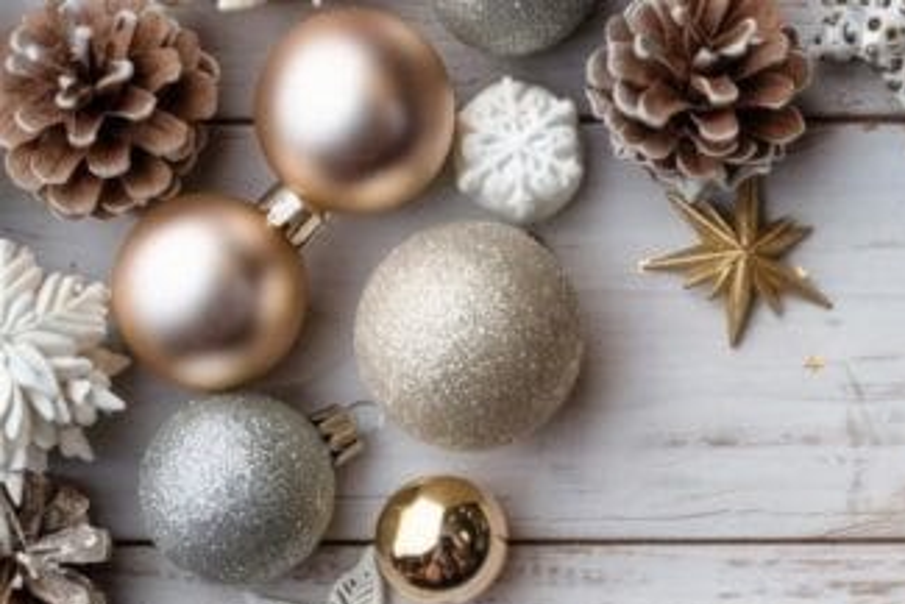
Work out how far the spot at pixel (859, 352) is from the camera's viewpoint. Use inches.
31.3
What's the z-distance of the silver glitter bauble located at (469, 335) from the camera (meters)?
0.751
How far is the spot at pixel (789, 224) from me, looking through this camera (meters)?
0.789
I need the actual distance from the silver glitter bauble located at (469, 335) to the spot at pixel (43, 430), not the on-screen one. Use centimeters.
11.8
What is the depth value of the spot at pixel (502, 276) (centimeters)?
75.5
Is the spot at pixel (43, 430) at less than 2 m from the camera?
yes
